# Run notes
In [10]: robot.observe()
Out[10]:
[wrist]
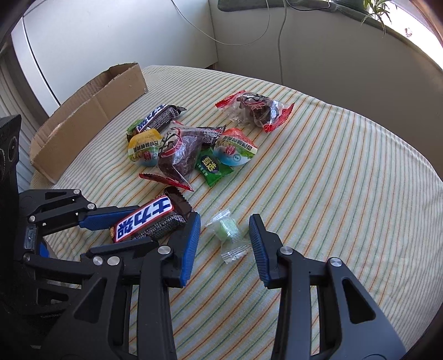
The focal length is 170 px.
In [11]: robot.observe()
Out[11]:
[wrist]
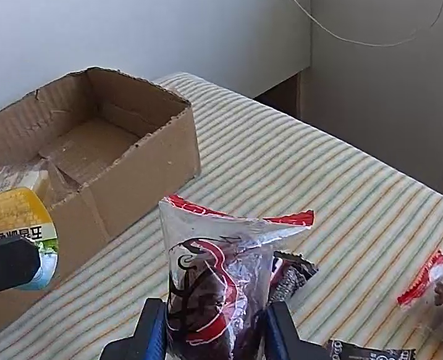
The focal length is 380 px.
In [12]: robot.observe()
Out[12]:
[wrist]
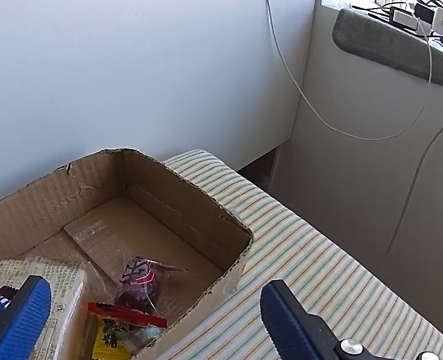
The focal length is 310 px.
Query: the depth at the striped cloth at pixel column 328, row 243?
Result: About 304 millimeters.
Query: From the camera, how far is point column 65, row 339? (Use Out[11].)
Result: I'd say 203 millimeters.
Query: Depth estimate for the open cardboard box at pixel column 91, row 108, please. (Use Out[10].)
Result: Close to 192 millimeters.
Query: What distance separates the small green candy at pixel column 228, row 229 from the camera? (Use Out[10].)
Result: Approximately 114 millimeters.
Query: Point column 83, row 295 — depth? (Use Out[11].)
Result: Looks like 229 millimeters.
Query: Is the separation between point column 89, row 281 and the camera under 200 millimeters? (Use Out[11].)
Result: no
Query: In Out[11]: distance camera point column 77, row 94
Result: 366 millimeters.
